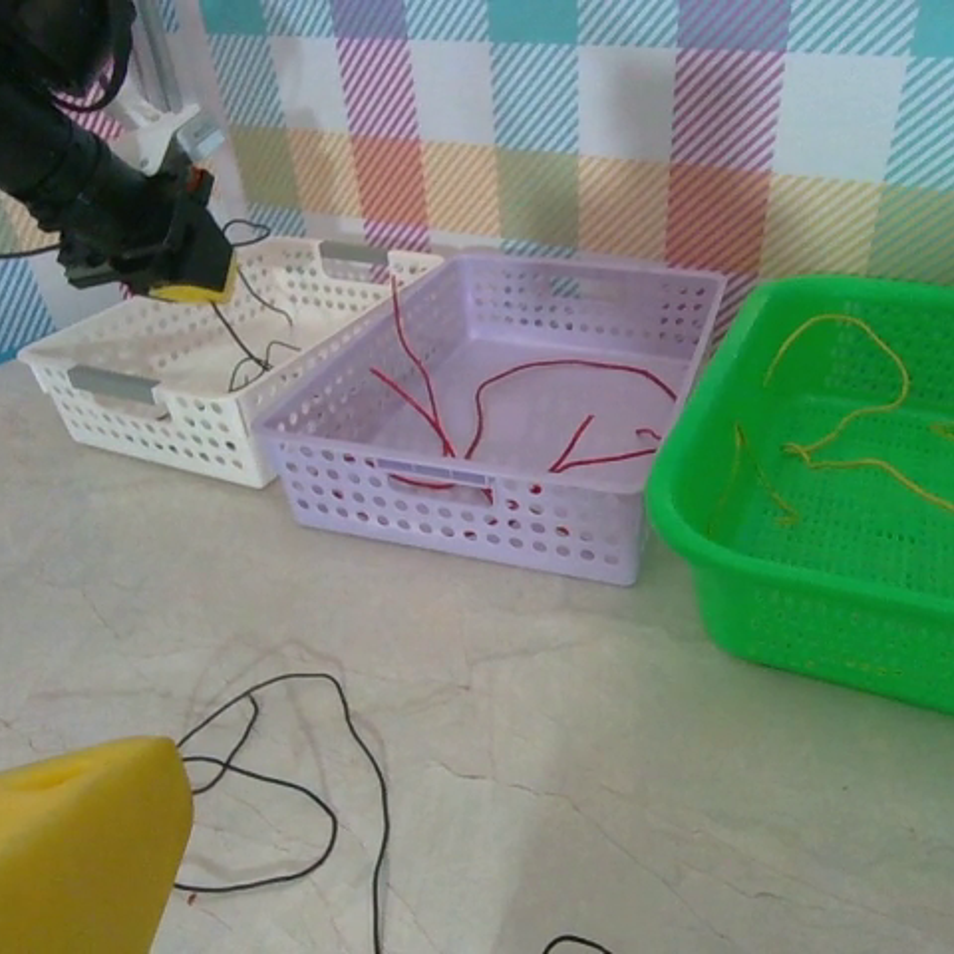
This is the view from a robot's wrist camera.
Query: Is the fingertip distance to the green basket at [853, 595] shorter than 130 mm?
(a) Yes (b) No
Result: (b) No
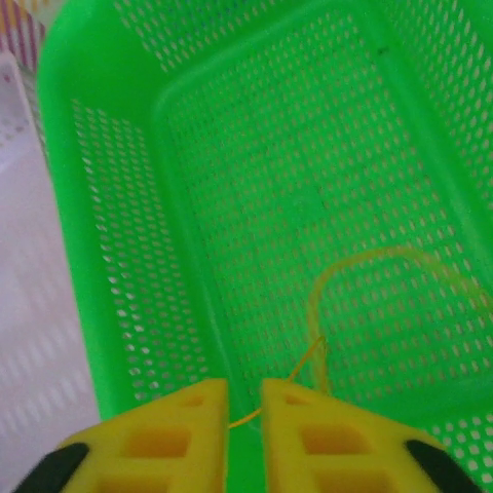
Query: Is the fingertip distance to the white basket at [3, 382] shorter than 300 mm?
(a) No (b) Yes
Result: (a) No
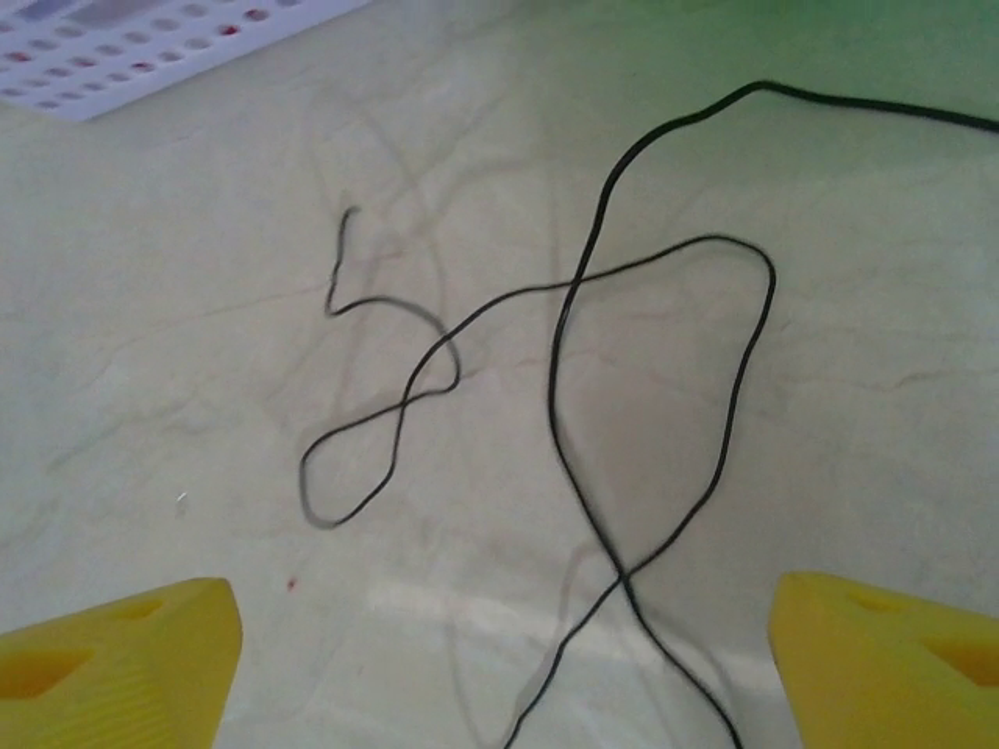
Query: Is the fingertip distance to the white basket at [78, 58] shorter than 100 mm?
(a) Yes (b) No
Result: (b) No
